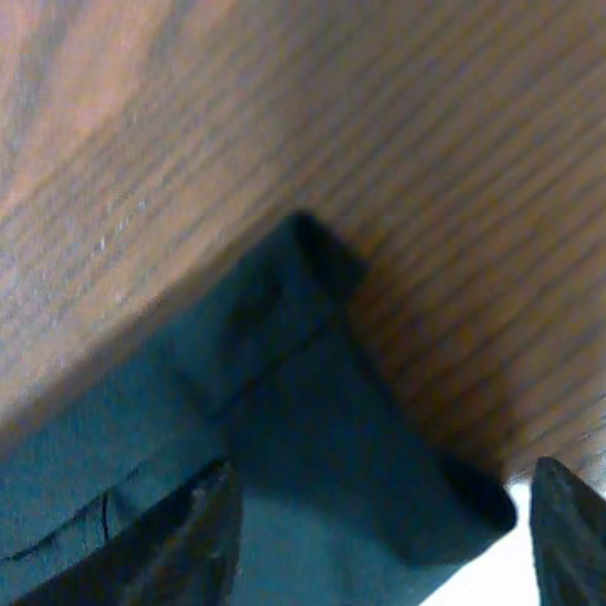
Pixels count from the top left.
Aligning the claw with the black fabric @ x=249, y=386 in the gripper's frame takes 2.8 cm to the left and 0.8 cm up.
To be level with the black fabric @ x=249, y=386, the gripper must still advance 2.3 cm.
